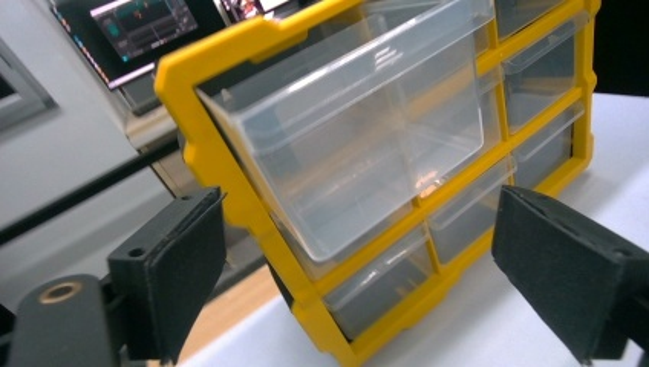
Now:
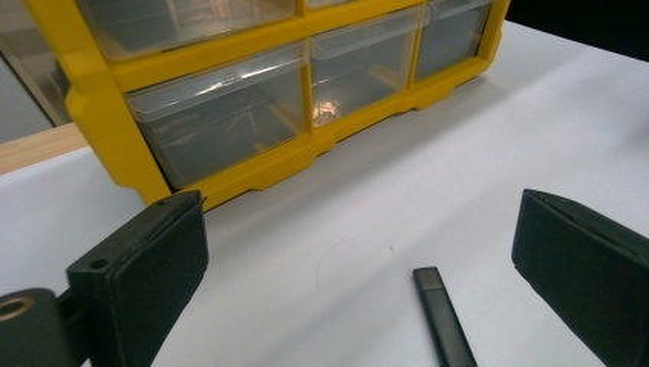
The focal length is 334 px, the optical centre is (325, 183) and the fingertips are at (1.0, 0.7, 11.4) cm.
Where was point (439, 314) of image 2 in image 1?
out of view
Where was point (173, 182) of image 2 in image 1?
[348, 336]
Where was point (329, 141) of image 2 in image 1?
[456, 275]
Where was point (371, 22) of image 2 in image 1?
[468, 188]
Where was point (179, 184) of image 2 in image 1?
[352, 336]
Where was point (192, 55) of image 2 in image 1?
[355, 261]
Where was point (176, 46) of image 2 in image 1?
[346, 259]
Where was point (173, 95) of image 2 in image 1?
[348, 289]
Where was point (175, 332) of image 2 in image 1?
out of view
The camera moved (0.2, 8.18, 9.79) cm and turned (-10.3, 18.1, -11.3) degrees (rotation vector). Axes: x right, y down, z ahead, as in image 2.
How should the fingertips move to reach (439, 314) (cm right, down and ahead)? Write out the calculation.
Same point in image 1: out of view, so can't triangulate
Depth by eye ≈ 19.0 cm
Right of the camera = (x - centre x) × depth / focal length = (439 - 325) × 19.0 / 334 = 6.5 cm
Down from the camera = (y - centre y) × depth / focal length = (314 - 183) × 19.0 / 334 = 7.5 cm
Offset = (right, down, depth) - fingertips = (6.5, 7.5, 19.0) - (1.0, 0.7, 11.4) = (5.5, 6.8, 7.6) cm
Between the fingers? no
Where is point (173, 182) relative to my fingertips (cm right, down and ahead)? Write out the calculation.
Same point in image 1: (348, 336)
Lens distortion: small
Corrected for the turn = (348, 336) rotated by (10.3, -18.1, 11.3) degrees = (219, 264)
Shift in y = 264 - 182 = 82 px
Pixels from centre = 264 - 183 = 81 px
Depth = (focal length × move down - pixels from centre × move ahead) / shift = (334 × 8.18 - 81 × 9.79) / 82 = (2732.12 - 792.99) / 82 = 1939.13 / 82 = 23.6 cm
Right of the camera = (x - centre x) × depth / focal length = (173 - 325) × 23.6 / 334 = -10.7 cm
Down from the camera = (y - centre y) × depth / focal length = (182 - 183) × 23.6 / 334 = -0.1 cm
Offset = (right, down, depth) - fingertips = (-10.7, -0.1, 23.6) - (1.0, 0.7, 11.4) = (-11.7, -0.8, 12.2) cm
Between the fingers? no
